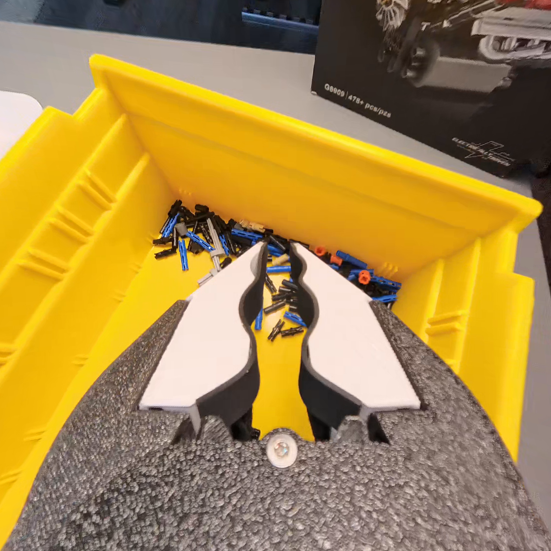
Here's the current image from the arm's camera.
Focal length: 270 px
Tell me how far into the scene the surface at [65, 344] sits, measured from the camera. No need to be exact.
6 inches.
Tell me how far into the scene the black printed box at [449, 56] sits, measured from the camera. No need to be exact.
7 inches.
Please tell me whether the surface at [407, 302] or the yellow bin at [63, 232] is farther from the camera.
The surface at [407, 302].
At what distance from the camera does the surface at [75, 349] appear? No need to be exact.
7 inches.
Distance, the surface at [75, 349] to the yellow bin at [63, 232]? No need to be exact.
3 inches.
